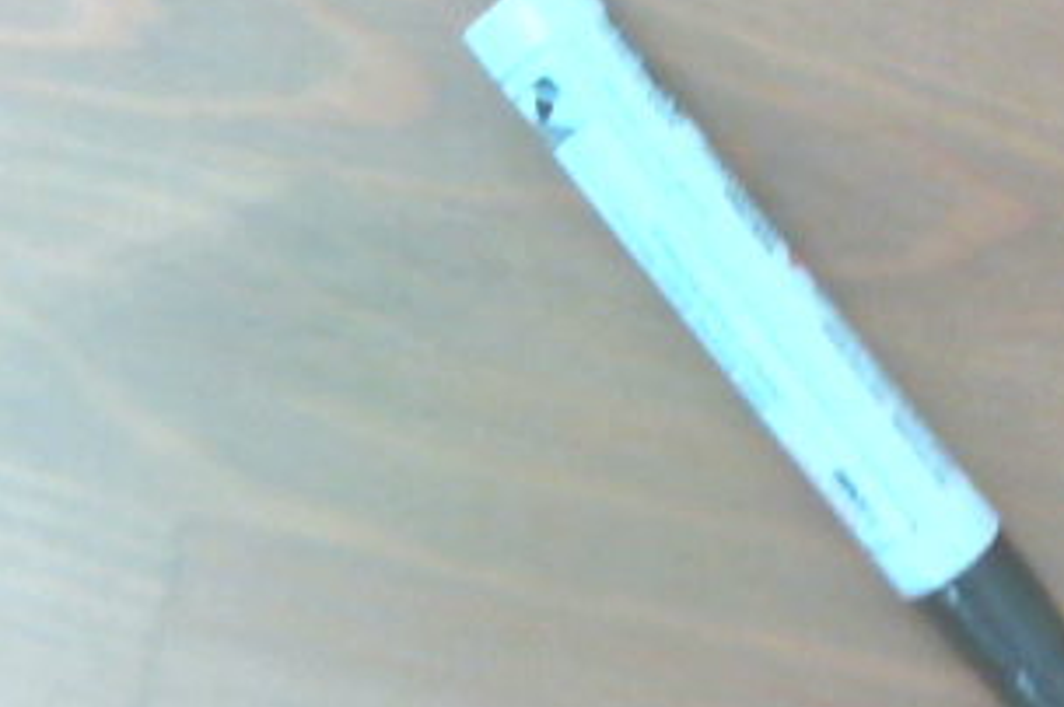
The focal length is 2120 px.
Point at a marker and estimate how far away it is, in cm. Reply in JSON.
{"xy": [785, 358], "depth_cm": 27.8}
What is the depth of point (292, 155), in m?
0.29
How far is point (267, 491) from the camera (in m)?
0.29
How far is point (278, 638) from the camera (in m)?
0.30
